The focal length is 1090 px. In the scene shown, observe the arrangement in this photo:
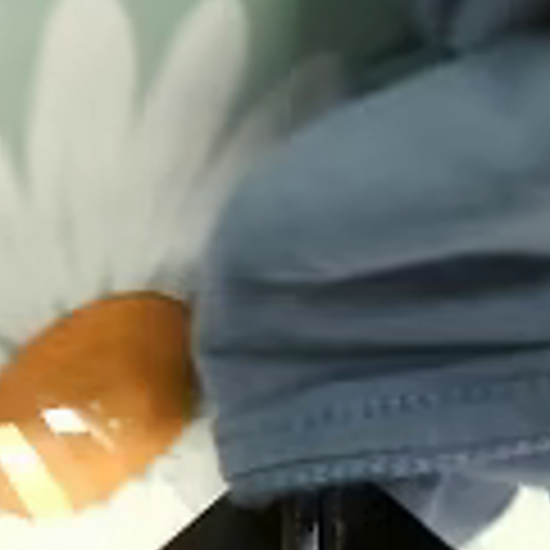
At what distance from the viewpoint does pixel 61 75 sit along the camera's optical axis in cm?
13.0

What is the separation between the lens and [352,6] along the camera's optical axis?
0.155 meters

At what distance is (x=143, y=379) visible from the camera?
0.528ft

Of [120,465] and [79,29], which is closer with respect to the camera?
[79,29]

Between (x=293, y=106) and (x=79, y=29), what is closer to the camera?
(x=79, y=29)

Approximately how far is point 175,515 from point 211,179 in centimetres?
6.1

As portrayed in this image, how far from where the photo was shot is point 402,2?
15.9 centimetres

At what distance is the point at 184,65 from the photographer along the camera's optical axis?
14.2 centimetres

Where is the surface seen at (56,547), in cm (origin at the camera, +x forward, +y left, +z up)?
(16.6, 3.3, -4.2)

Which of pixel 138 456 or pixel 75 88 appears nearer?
pixel 75 88

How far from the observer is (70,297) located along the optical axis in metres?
0.147

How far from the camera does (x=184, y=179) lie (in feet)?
0.493

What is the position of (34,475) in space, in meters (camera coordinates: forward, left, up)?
(0.156, 0.034, -0.028)

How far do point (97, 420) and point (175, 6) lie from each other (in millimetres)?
60

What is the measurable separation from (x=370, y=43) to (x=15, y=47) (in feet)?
0.183

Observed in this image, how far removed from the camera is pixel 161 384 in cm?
16.4

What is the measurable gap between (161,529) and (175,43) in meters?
0.083

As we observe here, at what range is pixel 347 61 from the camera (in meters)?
0.159

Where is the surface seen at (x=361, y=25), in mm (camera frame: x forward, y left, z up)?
(157, -12, 36)

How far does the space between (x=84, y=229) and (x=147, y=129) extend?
1.5 cm
